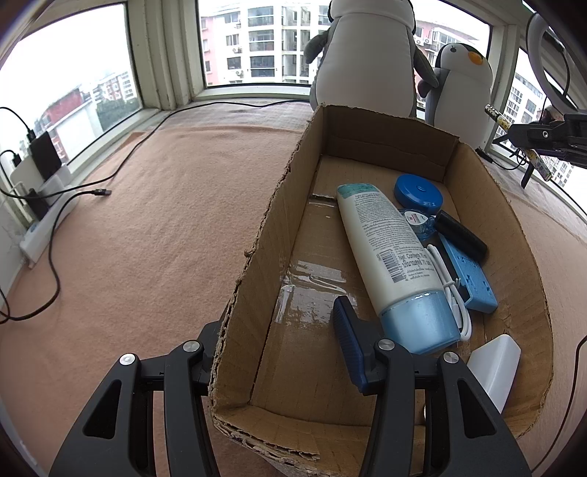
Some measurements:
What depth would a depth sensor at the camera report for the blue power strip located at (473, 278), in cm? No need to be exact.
Approximately 12 cm
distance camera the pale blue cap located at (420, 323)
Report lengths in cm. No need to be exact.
Approximately 9 cm
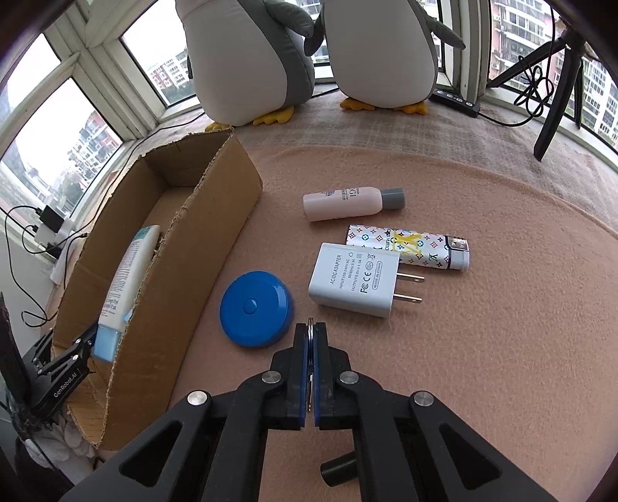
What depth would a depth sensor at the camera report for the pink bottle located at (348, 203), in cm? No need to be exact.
Approximately 16 cm
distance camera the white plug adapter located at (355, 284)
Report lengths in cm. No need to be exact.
Approximately 12 cm
